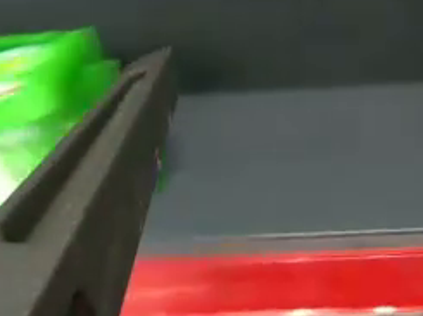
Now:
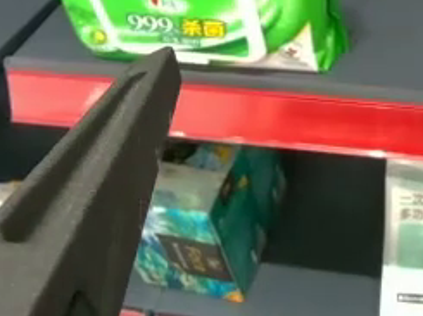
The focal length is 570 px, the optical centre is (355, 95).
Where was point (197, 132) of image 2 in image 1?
out of view
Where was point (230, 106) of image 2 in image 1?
hidden
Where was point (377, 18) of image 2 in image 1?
[193, 139]
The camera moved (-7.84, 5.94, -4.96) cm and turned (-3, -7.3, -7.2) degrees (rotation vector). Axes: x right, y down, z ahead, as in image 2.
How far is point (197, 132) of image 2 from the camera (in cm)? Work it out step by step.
Same point in image 1: out of view, so can't triangulate
Depth by eye ≈ 41.0 cm
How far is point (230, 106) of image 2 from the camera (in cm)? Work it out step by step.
Same point in image 1: hidden, so can't triangulate
Depth by eye ≈ 39.8 cm
